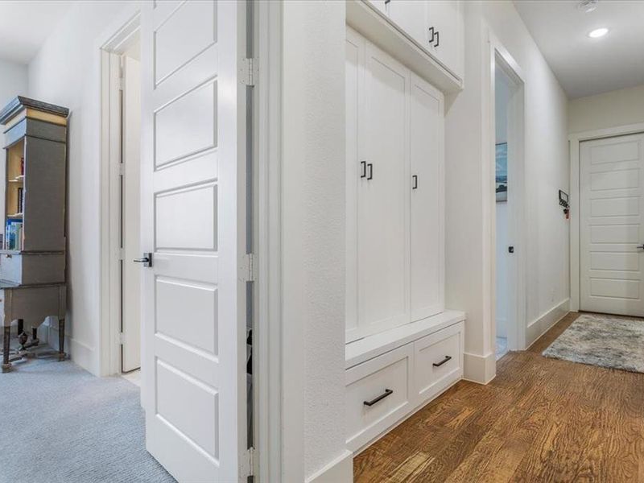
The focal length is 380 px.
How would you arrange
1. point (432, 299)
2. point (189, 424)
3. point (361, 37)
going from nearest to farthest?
point (189, 424) → point (361, 37) → point (432, 299)

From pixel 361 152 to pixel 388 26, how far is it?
24.3 inches

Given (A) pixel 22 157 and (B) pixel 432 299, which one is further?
(A) pixel 22 157

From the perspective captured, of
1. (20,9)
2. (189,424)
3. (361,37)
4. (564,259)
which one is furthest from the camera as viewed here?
(564,259)

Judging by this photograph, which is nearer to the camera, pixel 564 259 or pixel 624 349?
pixel 624 349

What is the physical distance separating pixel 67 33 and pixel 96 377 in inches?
109

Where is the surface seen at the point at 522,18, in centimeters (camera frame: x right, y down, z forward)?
(178, -197, 335)

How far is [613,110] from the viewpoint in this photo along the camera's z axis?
15.9 ft

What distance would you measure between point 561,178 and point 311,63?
4424 millimetres

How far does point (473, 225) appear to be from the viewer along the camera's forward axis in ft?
8.04

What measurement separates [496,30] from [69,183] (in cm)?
353

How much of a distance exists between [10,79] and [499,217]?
17.0ft

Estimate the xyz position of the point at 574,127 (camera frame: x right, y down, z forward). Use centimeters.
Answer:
(341, -154, 511)

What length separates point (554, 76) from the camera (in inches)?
173

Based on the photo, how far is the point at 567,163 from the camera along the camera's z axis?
4.99 metres

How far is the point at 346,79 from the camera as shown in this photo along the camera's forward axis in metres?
1.81

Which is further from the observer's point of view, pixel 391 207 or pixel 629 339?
pixel 629 339

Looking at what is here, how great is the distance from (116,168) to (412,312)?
7.33ft

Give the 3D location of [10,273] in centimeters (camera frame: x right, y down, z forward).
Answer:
(-244, 25, 305)

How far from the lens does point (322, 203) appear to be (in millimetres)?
1356

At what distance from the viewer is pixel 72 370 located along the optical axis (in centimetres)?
283

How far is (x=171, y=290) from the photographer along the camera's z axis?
5.11 ft

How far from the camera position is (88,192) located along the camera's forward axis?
9.36ft
